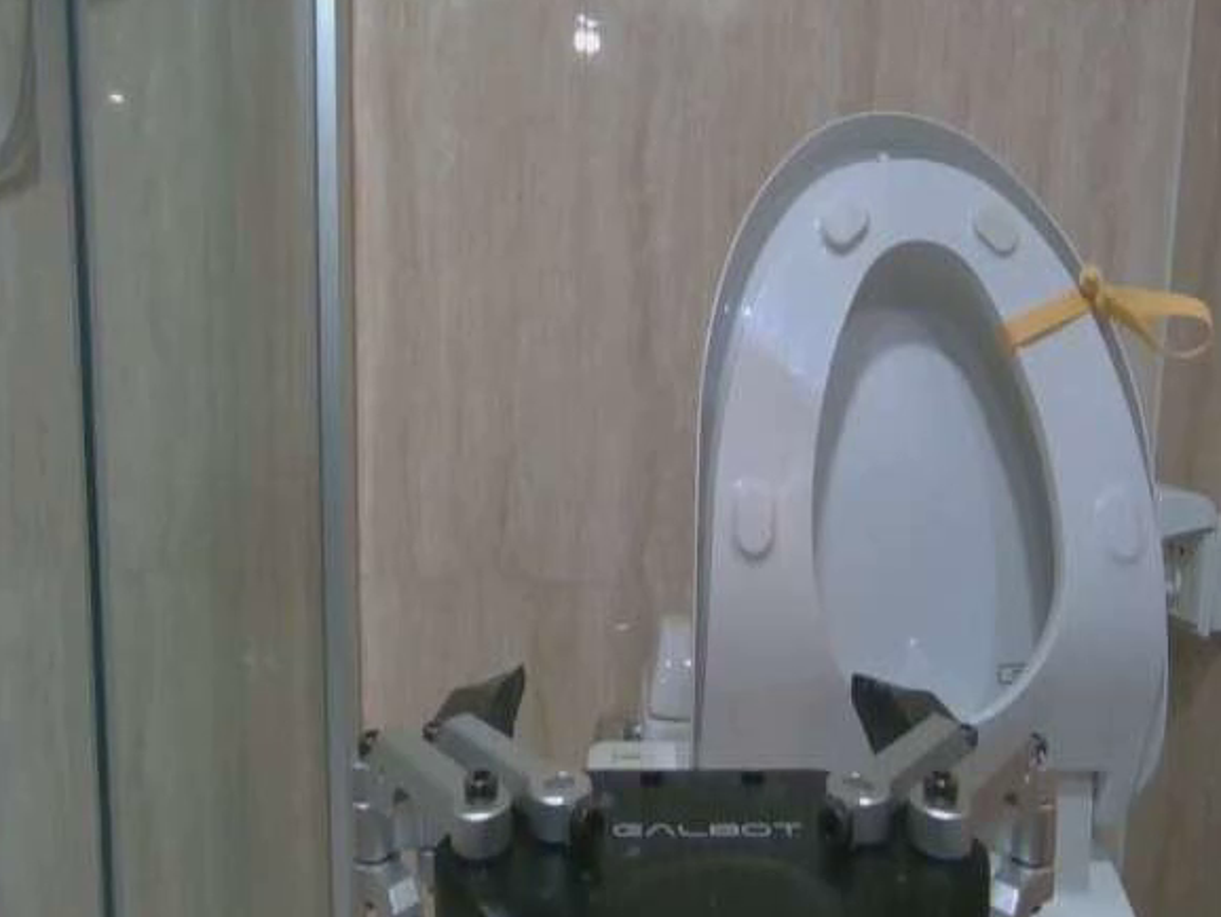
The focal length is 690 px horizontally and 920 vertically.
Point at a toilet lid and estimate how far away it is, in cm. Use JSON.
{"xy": [926, 499], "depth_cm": 59.3}
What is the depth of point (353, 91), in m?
0.81
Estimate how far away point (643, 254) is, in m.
0.84
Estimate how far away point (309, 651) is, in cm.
80.2
